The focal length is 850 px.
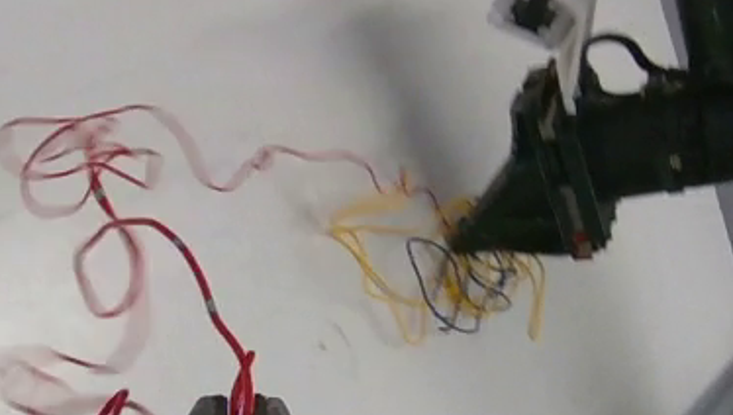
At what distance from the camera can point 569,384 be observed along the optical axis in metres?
0.643

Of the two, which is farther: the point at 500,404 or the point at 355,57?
the point at 500,404

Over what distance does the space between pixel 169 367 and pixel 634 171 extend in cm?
26.7

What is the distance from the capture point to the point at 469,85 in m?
0.614

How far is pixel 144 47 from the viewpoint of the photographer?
43.5cm

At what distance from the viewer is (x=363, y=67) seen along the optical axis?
1.786 ft

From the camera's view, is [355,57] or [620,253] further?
[620,253]

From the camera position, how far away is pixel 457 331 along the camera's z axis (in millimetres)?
564

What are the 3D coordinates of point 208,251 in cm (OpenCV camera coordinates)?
(-8.4, 2.3, 44.0)

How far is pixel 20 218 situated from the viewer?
0.371 metres

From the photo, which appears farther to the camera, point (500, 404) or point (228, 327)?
point (500, 404)

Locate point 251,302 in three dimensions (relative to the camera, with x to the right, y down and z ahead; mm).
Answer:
(-63, 52, 454)

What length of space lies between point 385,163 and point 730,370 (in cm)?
47.3

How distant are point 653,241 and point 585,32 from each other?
0.337 metres

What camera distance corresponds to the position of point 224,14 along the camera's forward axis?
476 mm

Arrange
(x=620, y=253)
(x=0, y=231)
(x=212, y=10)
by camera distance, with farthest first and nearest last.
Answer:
1. (x=620, y=253)
2. (x=212, y=10)
3. (x=0, y=231)

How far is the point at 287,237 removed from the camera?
47.9 centimetres

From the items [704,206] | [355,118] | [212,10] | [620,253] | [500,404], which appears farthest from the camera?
[704,206]

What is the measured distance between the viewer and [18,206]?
372 millimetres

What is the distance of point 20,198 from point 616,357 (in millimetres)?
496

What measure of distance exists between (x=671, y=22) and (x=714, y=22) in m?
0.434

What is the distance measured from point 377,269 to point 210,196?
125 mm

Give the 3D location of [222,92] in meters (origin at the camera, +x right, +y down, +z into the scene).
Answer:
(-0.080, -0.063, 0.465)
